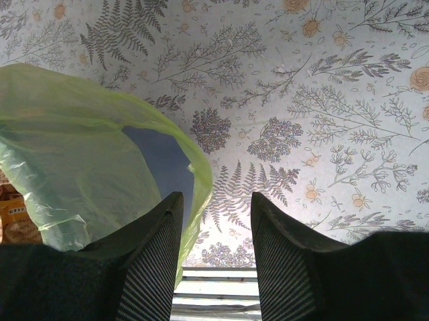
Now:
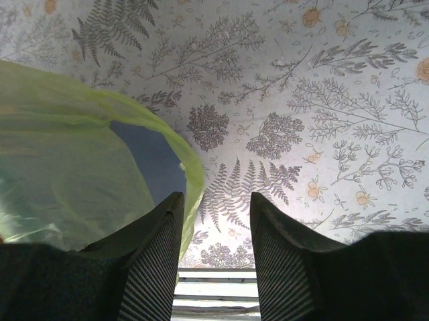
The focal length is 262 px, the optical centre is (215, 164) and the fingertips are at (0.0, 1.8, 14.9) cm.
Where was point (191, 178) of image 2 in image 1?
[200, 179]
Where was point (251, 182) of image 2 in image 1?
[251, 184]
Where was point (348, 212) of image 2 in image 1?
[344, 214]
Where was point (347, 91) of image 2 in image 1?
[344, 98]
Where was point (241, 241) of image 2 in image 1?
[241, 240]
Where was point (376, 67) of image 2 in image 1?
[372, 76]
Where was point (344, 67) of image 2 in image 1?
[341, 75]
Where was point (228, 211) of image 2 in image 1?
[228, 212]
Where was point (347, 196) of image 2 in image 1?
[344, 198]
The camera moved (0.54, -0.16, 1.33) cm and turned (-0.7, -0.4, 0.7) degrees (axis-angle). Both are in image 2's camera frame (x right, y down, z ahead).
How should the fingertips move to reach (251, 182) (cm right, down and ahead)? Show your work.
Same point in image 1: (251, 184)
Lens distortion: small
With the camera's turn undone = (251, 184) rotated by (0.7, 0.4, -0.7) degrees = (253, 180)
Disparity in x = 253 − 251 = 2 px, too small to triangulate
Depth ≈ 35.8 cm
Right of the camera = (x − centre x) × depth ÷ focal length = (251 − 215) × 35.8 ÷ 262 = 4.9 cm
Down from the camera = (y − centre y) × depth ÷ focal length = (182 − 164) × 35.8 ÷ 262 = 2.5 cm
Offset = (right, down, depth) − fingertips = (4.9, 2.5, 35.8) − (0.0, 1.8, 14.9) = (4.9, 0.7, 20.9) cm
Would the fingertips close on that exact spot? no
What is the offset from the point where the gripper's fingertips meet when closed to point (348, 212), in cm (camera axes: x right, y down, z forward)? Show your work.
Same point in image 1: (344, 214)
Lens distortion: small
With the camera's turn undone = (344, 214) rotated by (0.7, 0.4, -0.7) degrees = (347, 209)
Disparity in y = 209 − 212 = -3 px, too small to triangulate
Depth ≈ 33.1 cm
Right of the camera ≈ 17.0 cm
Down from the camera ≈ 6.3 cm
Offset = (right, down, depth) − fingertips = (17.0, 6.3, 33.1) − (0.0, 1.8, 14.9) = (17.0, 4.5, 18.2) cm
Would the fingertips close on that exact spot? no
